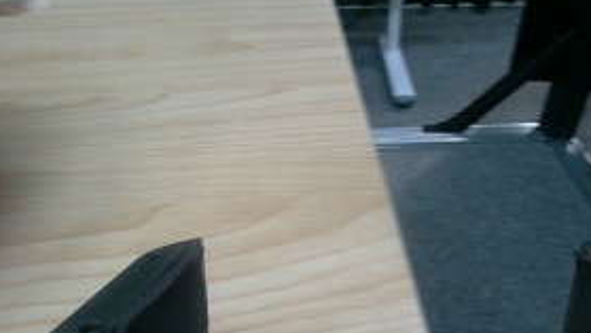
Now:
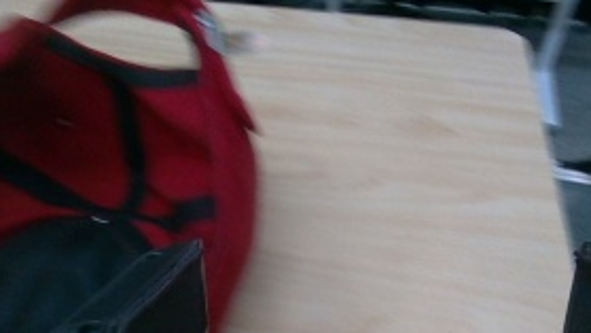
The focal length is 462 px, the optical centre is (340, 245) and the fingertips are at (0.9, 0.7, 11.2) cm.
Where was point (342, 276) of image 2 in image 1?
[117, 179]
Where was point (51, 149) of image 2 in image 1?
out of view
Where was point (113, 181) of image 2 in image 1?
out of view
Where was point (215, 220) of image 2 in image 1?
out of view
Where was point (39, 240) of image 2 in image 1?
out of view
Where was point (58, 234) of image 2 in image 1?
out of view
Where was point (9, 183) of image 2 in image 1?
out of view
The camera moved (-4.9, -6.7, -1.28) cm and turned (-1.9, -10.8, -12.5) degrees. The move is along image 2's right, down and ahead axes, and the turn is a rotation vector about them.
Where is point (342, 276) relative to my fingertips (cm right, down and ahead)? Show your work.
In image 1: (117, 179)
Lens distortion: small
With the camera's turn undone = (117, 179) rotated by (1.9, 10.8, 12.5) degrees = (234, 133)
Shift in y = 133 - 276 = -143 px
Pixels from centre = 133 - 245 = -112 px
Depth = (focal length * move down - pixels from centre * move ahead) / shift = (462 * (-6.7) - (-112) * (-1.28)) / (-143) = (-3095.4 - 143.36) / (-143) = -3238.76 / (-143) = 22.6 cm
Right of the camera = (x - centre x) * depth / focal length = (342 - 340) * 22.6 / 462 = 0.1 cm
Down from the camera = (y - centre y) * depth / focal length = (276 - 245) * 22.6 / 462 = 1.5 cm
Offset = (right, down, depth) - fingertips = (0.1, 1.5, 22.6) - (0.9, 0.7, 11.2) = (-0.8, 0.8, 11.4) cm
Would closing now pinch that exact spot? no
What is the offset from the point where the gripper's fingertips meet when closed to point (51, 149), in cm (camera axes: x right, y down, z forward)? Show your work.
In image 1: out of view, so can't triangulate
Depth: about 23.9 cm
Right of the camera: about -15.1 cm
Down from the camera: about -5.0 cm
Offset = (right, down, depth) - fingertips = (-15.1, -5.0, 23.9) - (0.9, 0.7, 11.2) = (-16.0, -5.7, 12.7) cm
Would closing now pinch that exact spot? no
